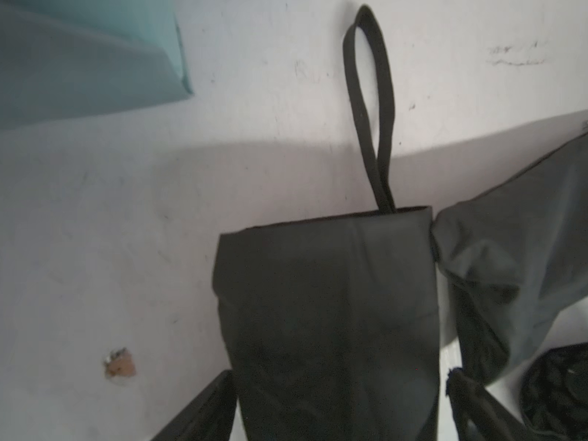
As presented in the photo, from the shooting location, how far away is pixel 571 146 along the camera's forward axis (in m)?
0.102

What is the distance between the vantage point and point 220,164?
9.5 cm

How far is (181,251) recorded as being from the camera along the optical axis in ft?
0.315

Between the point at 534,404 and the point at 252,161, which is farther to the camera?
the point at 534,404

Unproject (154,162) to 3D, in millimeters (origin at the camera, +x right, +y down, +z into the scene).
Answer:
(-47, -18, 93)

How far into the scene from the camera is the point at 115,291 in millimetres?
94

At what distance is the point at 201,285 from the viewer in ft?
0.320

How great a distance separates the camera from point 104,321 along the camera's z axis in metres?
0.094

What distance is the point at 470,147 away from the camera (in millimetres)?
107

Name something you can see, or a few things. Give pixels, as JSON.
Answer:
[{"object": "flat black fabric sleeve", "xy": [323, 325]}]

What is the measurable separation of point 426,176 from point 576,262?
0.074 metres

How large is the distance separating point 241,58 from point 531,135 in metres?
0.137

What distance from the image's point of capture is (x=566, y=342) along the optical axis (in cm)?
12.2

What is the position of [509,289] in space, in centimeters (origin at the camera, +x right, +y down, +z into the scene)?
(8.2, 2.4, 8.3)

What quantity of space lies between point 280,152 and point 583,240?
5.40 inches

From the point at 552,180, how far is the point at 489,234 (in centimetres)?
4.6
